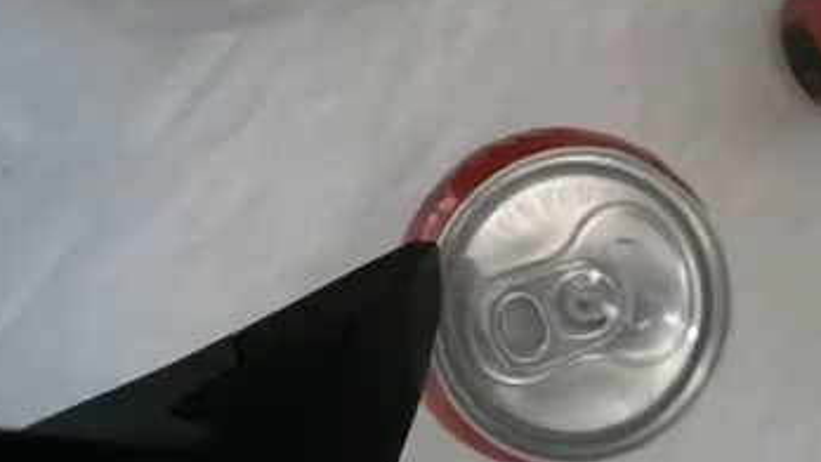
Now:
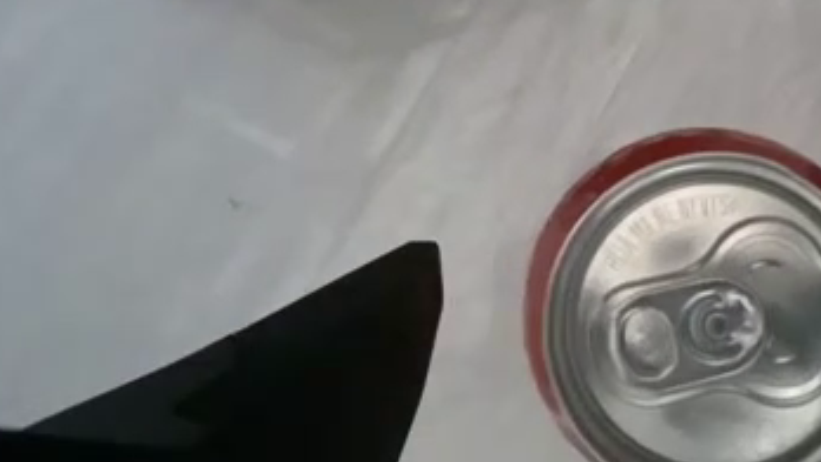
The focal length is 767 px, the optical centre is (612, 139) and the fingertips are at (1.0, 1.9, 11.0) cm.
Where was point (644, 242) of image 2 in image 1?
[515, 231]
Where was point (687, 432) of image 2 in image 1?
[559, 402]
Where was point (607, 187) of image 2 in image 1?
[480, 181]
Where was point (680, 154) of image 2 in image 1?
[544, 147]
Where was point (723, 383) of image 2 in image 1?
[590, 353]
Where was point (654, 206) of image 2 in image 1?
[522, 197]
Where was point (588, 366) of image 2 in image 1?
[472, 350]
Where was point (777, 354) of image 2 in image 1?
[637, 321]
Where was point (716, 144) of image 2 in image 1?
[573, 141]
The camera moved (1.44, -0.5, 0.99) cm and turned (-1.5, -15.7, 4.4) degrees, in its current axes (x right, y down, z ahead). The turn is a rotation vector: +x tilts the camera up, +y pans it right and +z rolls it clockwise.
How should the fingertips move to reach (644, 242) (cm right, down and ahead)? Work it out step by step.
In image 1: (515, 231)
Lens distortion: small
Without the rotation = (515, 231) rotated by (1.5, 15.7, -4.4) degrees = (733, 210)
Shift in x = 733 - 644 = 89 px
Pixels from centre = 733 - 612 = 121 px
Depth = (focal length * move right - pixels from centre * move ahead) / shift = (767 * 1.44 - 121 * 0.99) / 89 = (1104.48 - 119.79) / 89 = 984.69 / 89 = 11.1 cm
Right of the camera = (x - centre x) * depth / focal length = (644 - 612) * 11.1 / 767 = 0.5 cm
Down from the camera = (y - centre y) * depth / focal length = (242 - 139) * 11.1 / 767 = 1.5 cm
From the fingertips = (right, down, depth) - fingertips = (0.5, 1.5, 11.1) - (1.0, 1.9, 11.0) = (-0.5, -0.4, 0.1) cm
Between the fingers? yes
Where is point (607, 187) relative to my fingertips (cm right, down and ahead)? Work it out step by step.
In image 1: (480, 181)
Lens distortion: small
Without the rotation = (480, 181) rotated by (1.5, 15.7, -4.4) degrees = (694, 162)
Shift in x = 694 - 607 = 87 px
Pixels from centre = 694 - 612 = 82 px
Depth = (focal length * move right - pixels from centre * move ahead) / shift = (767 * 1.44 - 82 * 0.99) / 87 = (1104.48 - 81.18) / 87 = 1023.3 / 87 = 11.8 cm
Right of the camera = (x - centre x) * depth / focal length = (607 - 612) * 11.8 / 767 = -0.1 cm
Down from the camera = (y - centre y) * depth / focal length = (187 - 139) * 11.8 / 767 = 0.7 cm
From the fingertips = (right, down, depth) - fingertips = (-0.1, 0.7, 11.8) - (1.0, 1.9, 11.0) = (-1.1, -1.2, 0.8) cm
Between the fingers? maybe
